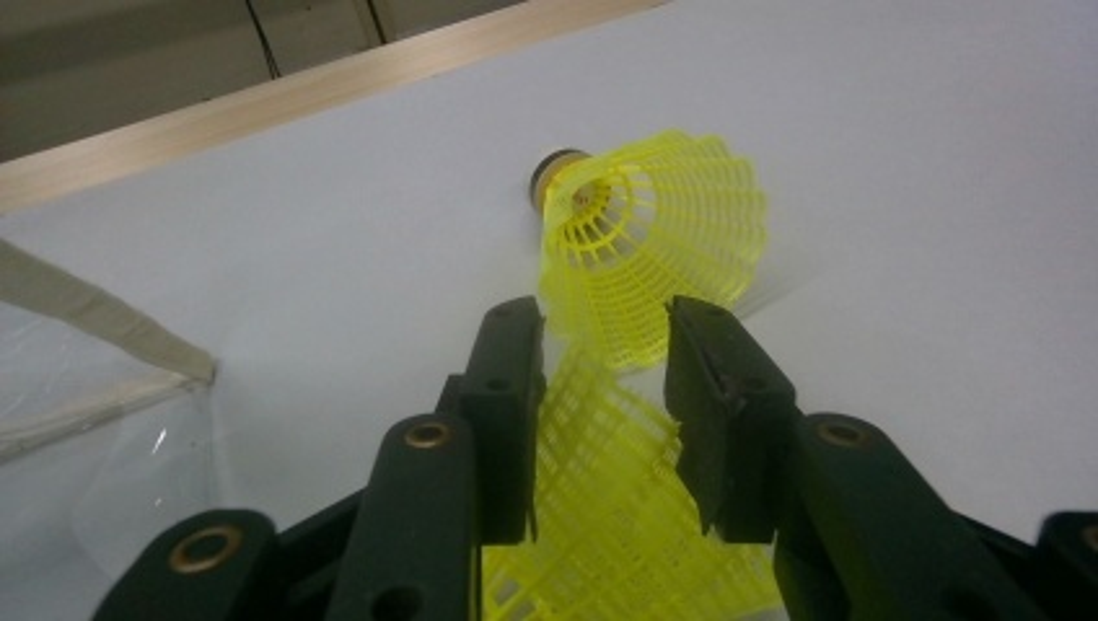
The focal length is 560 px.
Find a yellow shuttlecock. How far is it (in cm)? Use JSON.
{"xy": [653, 205], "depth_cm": 17.3}
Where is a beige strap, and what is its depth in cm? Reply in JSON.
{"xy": [42, 291], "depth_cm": 11.4}
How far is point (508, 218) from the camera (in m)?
0.207
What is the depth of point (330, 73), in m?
0.346
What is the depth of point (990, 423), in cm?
13.8
